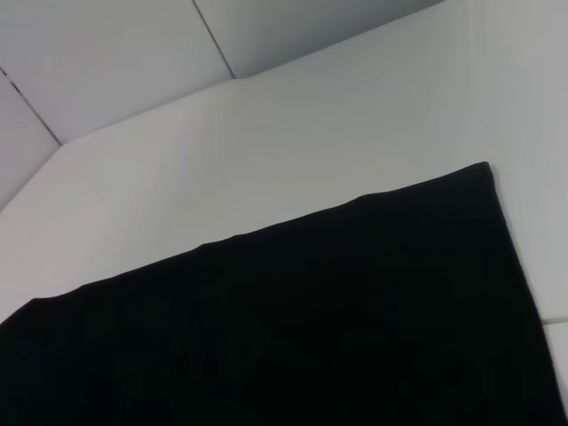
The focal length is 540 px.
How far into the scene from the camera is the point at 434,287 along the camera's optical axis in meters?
0.360

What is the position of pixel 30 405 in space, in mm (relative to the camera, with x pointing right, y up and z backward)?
(-220, -162, -461)

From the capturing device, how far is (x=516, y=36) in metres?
0.588

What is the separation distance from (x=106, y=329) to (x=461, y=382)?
0.332 meters

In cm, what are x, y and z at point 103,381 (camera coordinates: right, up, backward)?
(-15.3, -13.7, -44.5)

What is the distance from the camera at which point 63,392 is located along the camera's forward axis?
45.6 cm

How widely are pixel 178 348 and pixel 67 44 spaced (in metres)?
0.715

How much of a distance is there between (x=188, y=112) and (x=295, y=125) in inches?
12.01

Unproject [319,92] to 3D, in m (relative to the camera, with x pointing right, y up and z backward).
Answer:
(0.041, 0.163, -0.722)

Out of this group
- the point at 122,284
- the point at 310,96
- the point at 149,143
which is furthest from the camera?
the point at 149,143

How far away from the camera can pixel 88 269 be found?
0.622 m

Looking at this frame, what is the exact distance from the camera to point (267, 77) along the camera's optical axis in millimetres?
868

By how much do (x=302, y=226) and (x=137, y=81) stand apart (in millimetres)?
612

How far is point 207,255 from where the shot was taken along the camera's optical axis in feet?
1.720

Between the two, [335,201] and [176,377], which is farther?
[335,201]

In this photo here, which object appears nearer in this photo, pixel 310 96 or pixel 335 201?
pixel 335 201

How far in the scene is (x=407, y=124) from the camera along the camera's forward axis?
549mm

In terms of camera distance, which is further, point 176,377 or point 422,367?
point 176,377

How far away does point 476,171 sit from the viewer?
438mm

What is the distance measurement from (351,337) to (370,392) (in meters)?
0.046

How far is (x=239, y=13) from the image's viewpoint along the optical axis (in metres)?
0.842

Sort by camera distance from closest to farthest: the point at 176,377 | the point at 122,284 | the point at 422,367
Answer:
the point at 422,367 < the point at 176,377 < the point at 122,284

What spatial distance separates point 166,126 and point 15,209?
28.9cm
